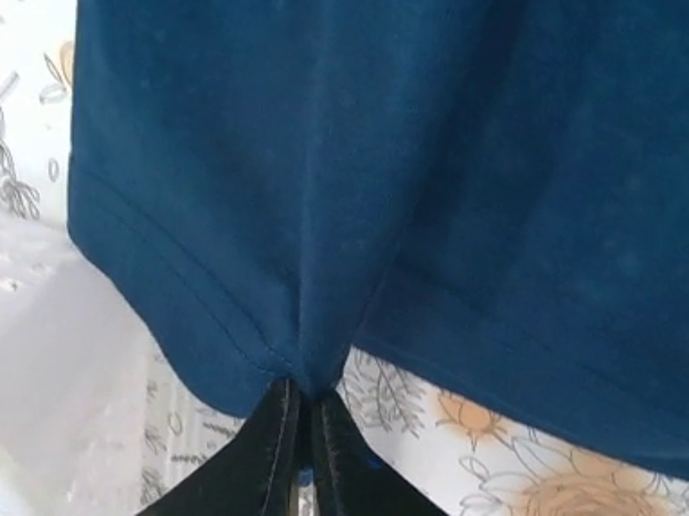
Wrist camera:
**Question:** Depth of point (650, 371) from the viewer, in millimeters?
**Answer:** Approximately 178 mm.

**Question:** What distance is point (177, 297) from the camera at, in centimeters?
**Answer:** Approximately 20 cm.

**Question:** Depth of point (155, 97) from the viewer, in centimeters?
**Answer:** Approximately 18 cm.

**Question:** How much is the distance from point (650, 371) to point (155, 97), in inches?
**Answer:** Approximately 6 in.

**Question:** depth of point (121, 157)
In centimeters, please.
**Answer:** Approximately 19 cm.

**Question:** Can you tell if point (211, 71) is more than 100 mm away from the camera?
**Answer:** Yes.

